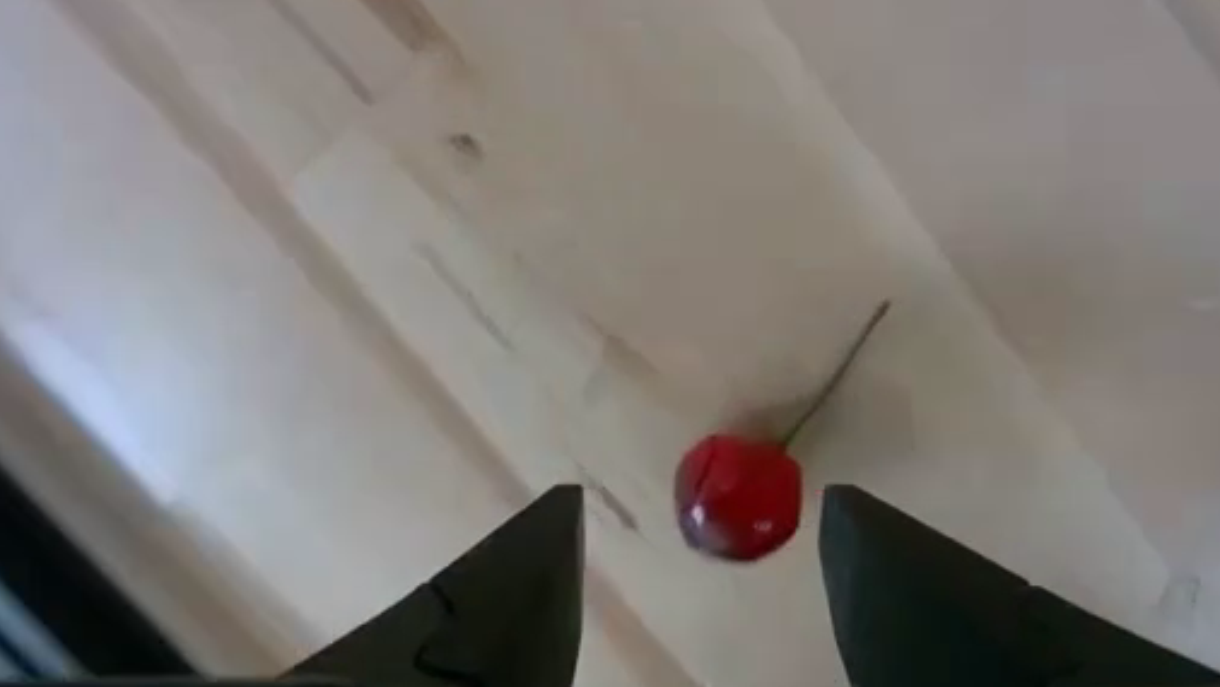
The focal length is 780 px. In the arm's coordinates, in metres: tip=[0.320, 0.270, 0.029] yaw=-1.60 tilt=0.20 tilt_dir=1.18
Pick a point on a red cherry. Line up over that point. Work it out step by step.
Red cherry: pixel (741, 497)
Spot straight below the gripper: (735, 459)
Gap right in the image ≈ 0.001 m
Gap up in the image ≈ -0.006 m
Image right, in the arm's axes = (cos(yaw), sin(yaw)) = (cos(-1.60), sin(-1.60)) = (-0.029, -1.000)
Image up, in the arm's axes = (-sin(yaw), cos(yaw)) = (1.000, -0.029)
Move = gap right · image right + gap up · image up = 0.001 · (-0.029, -1.000) + (-0.006) · (1.000, -0.029) = (-0.006, -0.001) m
New position = tip + move = (0.320, 0.270) + (-0.006, -0.001) = (0.314, 0.269) m
Distance to move = √((-0.006)² + (-0.001)²) = 0.006 m
Lined up to begin with (within 0.02 m)? 0.006 < 0.02, so yes
